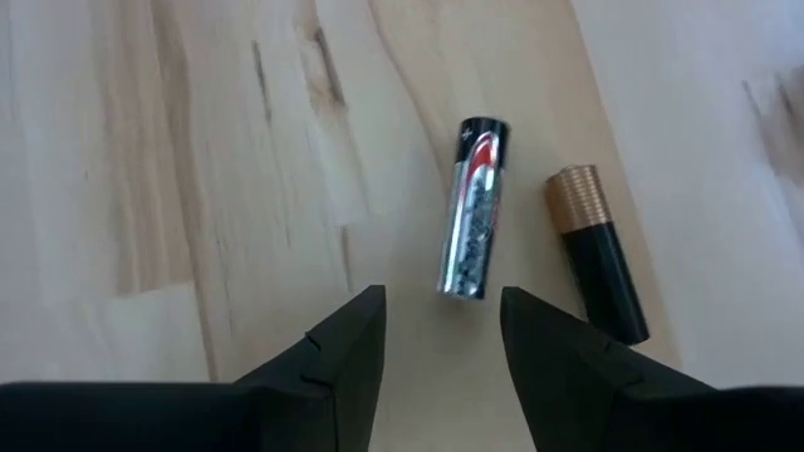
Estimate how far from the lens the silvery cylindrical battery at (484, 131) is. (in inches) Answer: 4.3 in
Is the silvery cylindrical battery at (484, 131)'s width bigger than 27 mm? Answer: nope
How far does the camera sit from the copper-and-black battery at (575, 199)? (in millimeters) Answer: 110 mm
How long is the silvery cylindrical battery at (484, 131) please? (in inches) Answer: 1.9 in
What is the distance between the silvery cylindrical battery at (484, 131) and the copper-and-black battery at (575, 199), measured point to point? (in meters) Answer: 0.031 m
